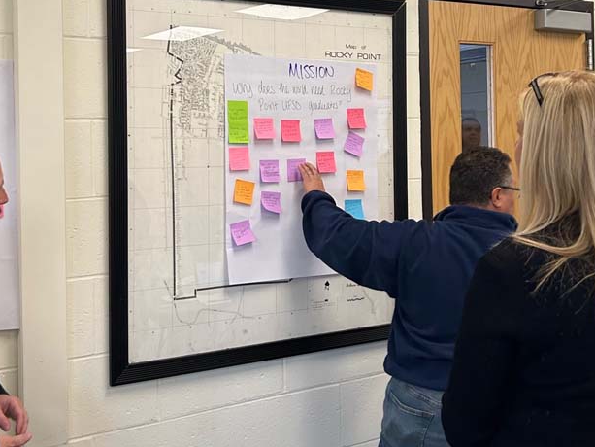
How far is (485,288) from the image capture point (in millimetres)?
1172

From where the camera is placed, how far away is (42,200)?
180 centimetres

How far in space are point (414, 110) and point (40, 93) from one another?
1223 millimetres

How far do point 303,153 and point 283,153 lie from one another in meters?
0.07

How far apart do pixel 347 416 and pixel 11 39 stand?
1488 millimetres

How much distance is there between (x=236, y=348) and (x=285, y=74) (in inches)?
32.2

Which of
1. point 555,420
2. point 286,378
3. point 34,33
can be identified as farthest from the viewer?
point 286,378

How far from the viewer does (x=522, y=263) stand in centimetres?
115

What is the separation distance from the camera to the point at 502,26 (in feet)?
8.64

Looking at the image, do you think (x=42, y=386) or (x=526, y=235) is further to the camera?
(x=42, y=386)

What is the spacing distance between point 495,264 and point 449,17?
1569 millimetres

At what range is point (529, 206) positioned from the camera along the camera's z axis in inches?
48.7

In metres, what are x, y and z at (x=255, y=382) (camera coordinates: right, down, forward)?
(-0.12, 0.47, 2.16)

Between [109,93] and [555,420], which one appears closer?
[555,420]

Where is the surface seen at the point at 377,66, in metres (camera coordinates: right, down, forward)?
(0.26, -0.50, 2.35)

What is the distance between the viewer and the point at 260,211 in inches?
83.8

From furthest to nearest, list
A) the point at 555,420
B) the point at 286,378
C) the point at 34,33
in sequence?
1. the point at 286,378
2. the point at 34,33
3. the point at 555,420

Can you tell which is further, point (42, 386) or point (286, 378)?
point (286, 378)

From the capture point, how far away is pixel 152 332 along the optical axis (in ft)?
6.49

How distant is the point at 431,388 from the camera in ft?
6.46

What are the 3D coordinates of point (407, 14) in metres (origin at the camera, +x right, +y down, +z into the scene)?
(0.36, -0.69, 2.42)

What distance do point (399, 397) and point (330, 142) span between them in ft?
2.59

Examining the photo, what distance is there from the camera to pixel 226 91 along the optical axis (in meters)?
2.06
